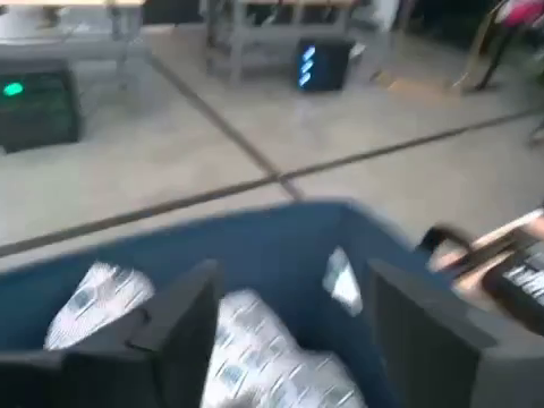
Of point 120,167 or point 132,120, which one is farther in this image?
point 132,120

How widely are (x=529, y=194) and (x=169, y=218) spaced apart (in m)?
2.320

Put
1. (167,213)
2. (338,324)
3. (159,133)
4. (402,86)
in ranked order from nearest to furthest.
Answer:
1. (338,324)
2. (167,213)
3. (159,133)
4. (402,86)

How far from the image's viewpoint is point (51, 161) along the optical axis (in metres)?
2.276

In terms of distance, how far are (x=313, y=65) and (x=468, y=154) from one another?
156.6cm

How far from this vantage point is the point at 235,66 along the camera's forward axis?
3.461 meters

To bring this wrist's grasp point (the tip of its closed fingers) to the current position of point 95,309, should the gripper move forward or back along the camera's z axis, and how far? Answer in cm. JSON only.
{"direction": "forward", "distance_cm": 12.1}

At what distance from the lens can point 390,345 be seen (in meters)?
0.088

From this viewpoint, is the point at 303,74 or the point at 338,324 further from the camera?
the point at 303,74

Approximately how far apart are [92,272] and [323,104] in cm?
331.0

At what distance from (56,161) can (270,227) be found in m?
2.430

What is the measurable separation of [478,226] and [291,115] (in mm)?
1672

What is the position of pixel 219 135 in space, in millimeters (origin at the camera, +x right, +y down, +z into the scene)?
(-397, -513, 2749)

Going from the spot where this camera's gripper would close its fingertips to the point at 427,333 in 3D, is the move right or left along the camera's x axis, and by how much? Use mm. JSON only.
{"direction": "right", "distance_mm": 23}

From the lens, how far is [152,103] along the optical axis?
3049mm

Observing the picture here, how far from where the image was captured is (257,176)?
2.366m

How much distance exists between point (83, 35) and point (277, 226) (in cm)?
298.7

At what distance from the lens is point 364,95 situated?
11.806 ft

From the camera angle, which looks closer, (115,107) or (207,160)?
(207,160)

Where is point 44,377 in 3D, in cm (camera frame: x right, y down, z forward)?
(-2.2, 1.7, 3.5)

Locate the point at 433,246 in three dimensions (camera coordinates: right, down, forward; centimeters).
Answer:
(29.2, 7.7, 66.9)

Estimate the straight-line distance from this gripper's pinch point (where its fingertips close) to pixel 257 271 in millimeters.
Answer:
197

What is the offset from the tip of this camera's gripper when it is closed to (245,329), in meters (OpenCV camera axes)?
(-0.028, 0.077, 0.175)

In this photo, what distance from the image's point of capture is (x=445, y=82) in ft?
13.391

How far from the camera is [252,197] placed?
2.182 meters

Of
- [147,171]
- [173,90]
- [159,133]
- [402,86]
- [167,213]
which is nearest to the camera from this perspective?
[167,213]

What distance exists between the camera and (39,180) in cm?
210.6
